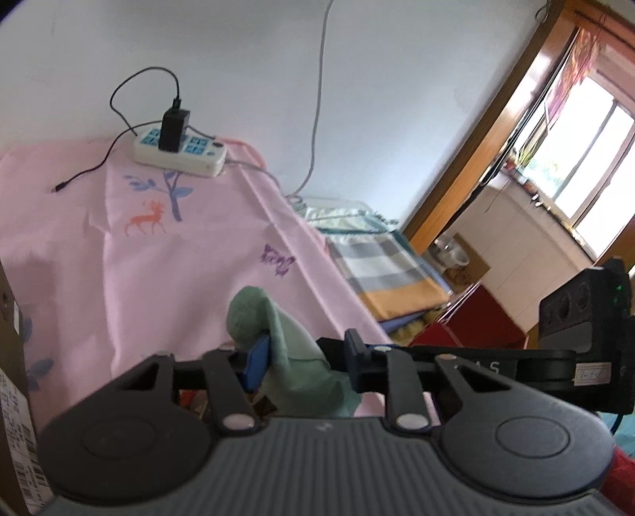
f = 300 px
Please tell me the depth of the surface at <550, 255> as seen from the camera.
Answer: It's about 184.2 cm away.
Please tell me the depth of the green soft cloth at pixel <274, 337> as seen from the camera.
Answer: It's about 13.0 cm away.
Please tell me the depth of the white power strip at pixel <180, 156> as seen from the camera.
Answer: It's about 42.5 cm away.
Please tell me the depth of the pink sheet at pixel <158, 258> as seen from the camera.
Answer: It's about 30.6 cm away.
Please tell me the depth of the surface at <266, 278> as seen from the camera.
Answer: It's about 36.1 cm away.
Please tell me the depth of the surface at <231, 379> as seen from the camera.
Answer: It's about 7.9 cm away.
